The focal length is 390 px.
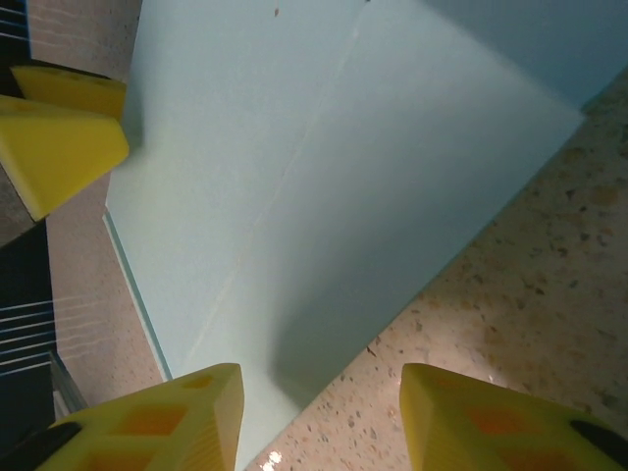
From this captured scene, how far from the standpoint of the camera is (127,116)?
0.530 ft

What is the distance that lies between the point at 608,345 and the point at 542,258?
0.021 metres

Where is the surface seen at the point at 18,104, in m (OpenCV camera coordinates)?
(-0.097, -0.044, 0.125)

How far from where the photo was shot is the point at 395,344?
0.388 ft

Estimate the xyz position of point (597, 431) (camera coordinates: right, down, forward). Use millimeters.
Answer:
(45, 30, 60)

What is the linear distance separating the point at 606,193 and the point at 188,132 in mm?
115

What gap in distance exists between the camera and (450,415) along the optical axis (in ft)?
0.215

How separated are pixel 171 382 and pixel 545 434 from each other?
69 millimetres

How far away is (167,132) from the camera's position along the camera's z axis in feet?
0.454

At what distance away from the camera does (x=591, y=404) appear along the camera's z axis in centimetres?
8.1

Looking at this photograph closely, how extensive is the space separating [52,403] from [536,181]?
86.0 centimetres

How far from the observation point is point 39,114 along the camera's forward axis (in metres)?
0.121

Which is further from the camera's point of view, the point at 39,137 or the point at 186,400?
the point at 39,137

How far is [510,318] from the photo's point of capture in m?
0.092

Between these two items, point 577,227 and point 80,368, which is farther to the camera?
point 80,368

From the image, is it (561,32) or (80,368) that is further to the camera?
(80,368)

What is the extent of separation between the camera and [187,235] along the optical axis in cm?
13.3
